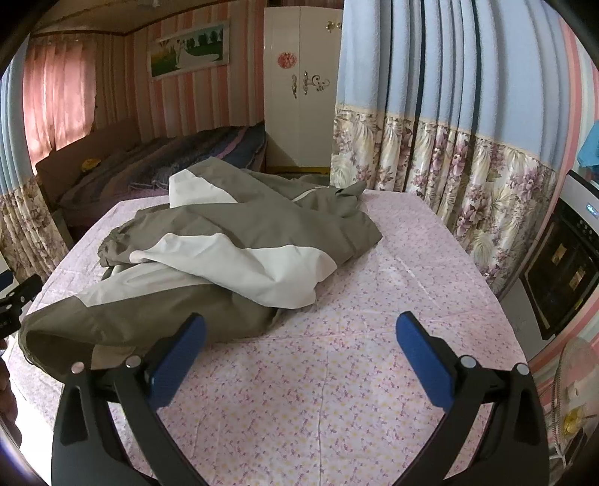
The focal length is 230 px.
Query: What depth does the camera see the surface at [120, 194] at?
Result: 131.8 centimetres
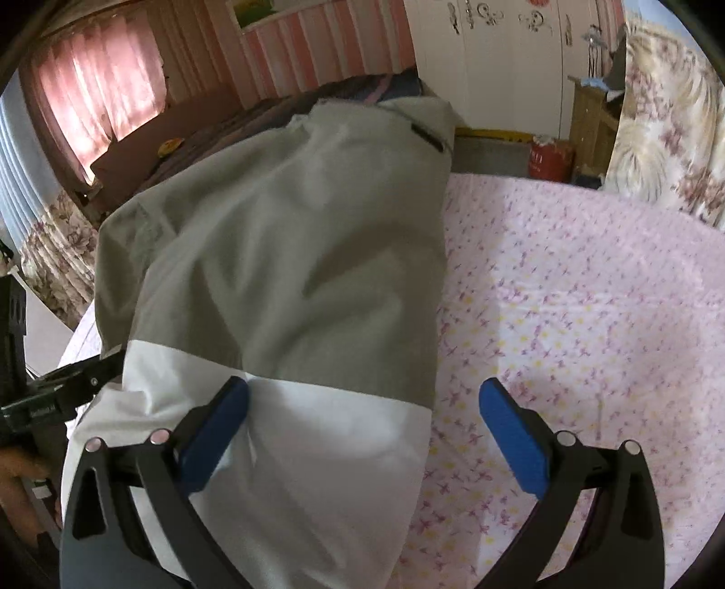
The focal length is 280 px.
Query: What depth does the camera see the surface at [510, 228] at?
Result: 19.1 centimetres
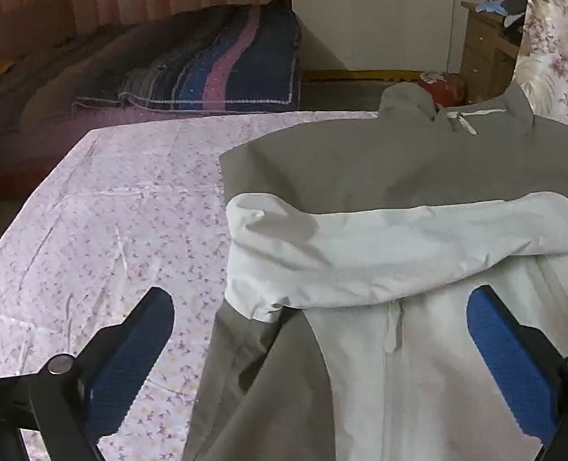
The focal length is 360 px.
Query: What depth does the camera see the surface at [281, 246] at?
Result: 24.9 centimetres
